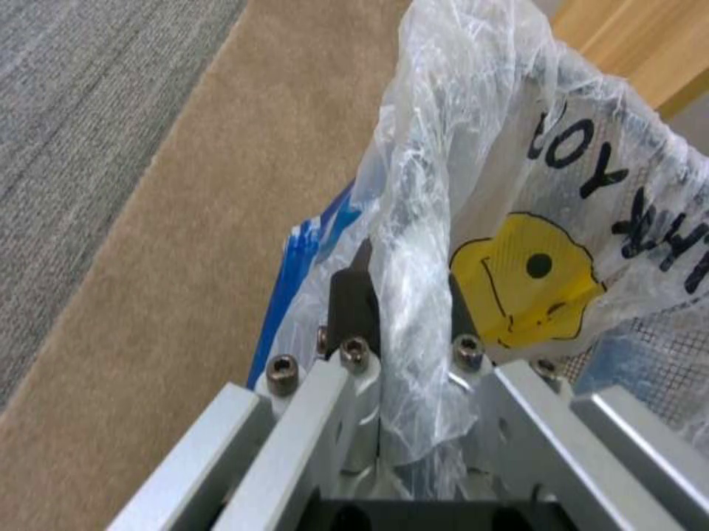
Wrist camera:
The surface at (622, 287) is how far from the camera, in mm?
~201 millimeters
How far away does the surface at (38, 124) sit from the point where this was shot, in mm?
~448 millimeters
What's the depth of the surface at (167, 321) in this frame, in mm?
~440 millimeters
Report the depth value at the surface at (40, 153). Use mm.
~438 millimeters
Is the gap between the camera and the surface at (72, 206) smaller than 200 millimeters?
Nope
Q: distance between the surface at (221, 324) and the surface at (72, 206), in mm?
~208 millimeters
